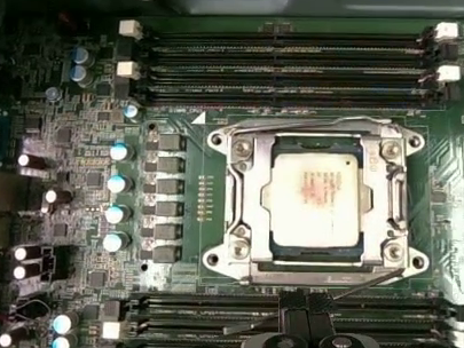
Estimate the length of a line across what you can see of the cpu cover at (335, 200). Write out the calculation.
Actual size: about 8.3 cm
Edges: (225, 202), (406, 199)
Size in the image = sqrt((406 - 225)^2 + (202 - 199)^2) = 181 px
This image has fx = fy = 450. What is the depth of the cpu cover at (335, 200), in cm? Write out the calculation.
Depth = focal length * actual size / size in the image = 450 * 8.3 / 181 = 20.6 cm
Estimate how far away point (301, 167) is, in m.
0.207
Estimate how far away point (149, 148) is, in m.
0.216
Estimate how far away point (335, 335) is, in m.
0.116
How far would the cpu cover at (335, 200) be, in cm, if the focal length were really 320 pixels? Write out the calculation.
Depth = focal length * actual size / size in the image = 320 * 8.3 / 181 = 14.7 cm
